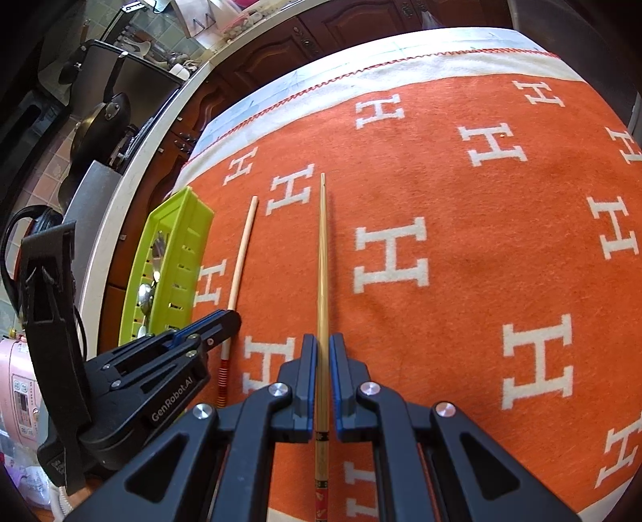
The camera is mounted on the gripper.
Comparing pixel (x=218, y=76) and pixel (x=486, y=408), the more distant object is pixel (x=218, y=76).
Between pixel (x=244, y=253) and pixel (x=454, y=285), the lens is nearest to pixel (x=454, y=285).
The estimated depth of pixel (x=164, y=180) from the camera is 17.5 inches.
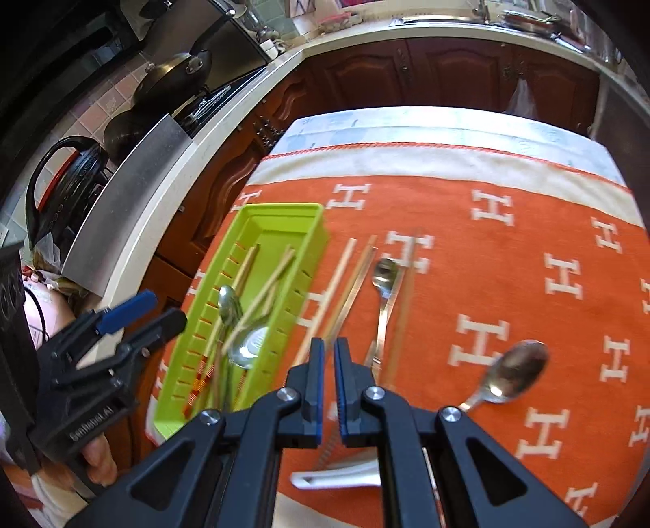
Comparing pixel (x=278, y=394) and pixel (x=319, y=153), the more distant object is pixel (x=319, y=153).
Between pixel (x=230, y=246) and pixel (x=267, y=152), the lens is nearest to pixel (x=230, y=246).
The estimated depth of pixel (x=380, y=347) from the camera is 8.1 inches.
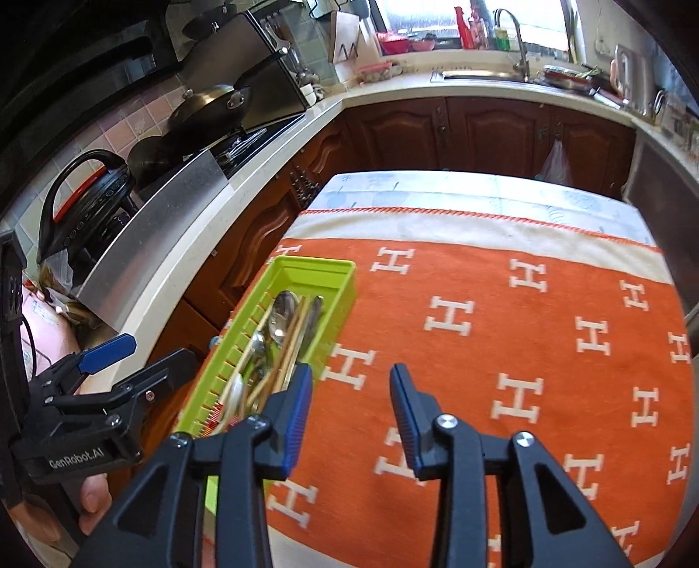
Comparing pixel (x=517, y=348) and pixel (x=557, y=411), the more distant object is pixel (x=517, y=348).
Between pixel (x=553, y=263) and pixel (x=344, y=114), the lens is nearest to pixel (x=553, y=263).
The estimated depth of pixel (x=402, y=87) from the camera is 25.8 inches.
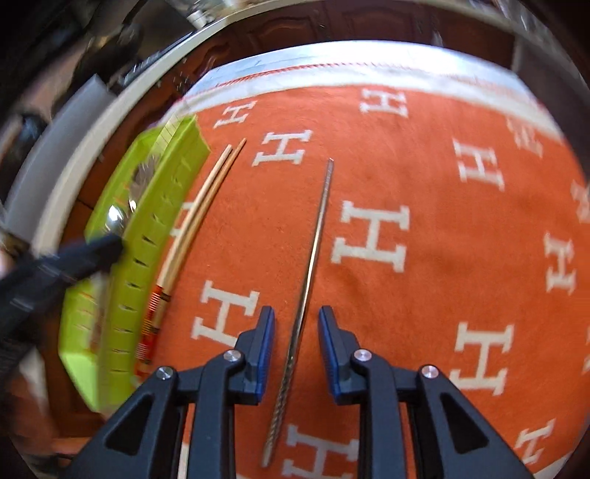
Comparing pixel (x=231, y=326) and pixel (x=257, y=160), the more distant object is pixel (x=257, y=160).
Between pixel (x=318, y=243) and pixel (x=432, y=284), the lens is nearest to pixel (x=432, y=284).
The estimated depth of pixel (x=416, y=107) from the camera is 6.4 inches.
